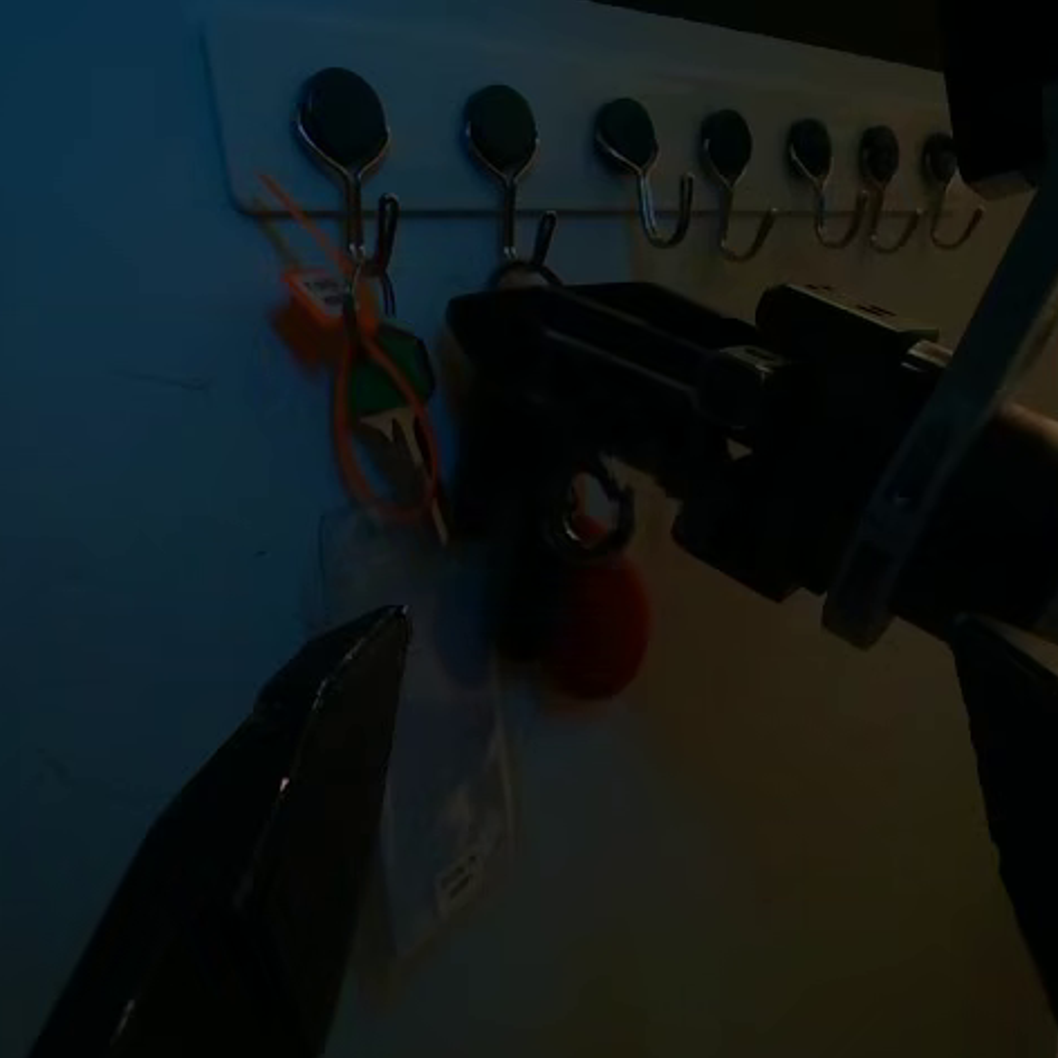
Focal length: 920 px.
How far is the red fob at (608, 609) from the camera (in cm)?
22.2
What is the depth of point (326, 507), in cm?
17.4
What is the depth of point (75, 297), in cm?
14.2
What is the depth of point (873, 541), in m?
0.14
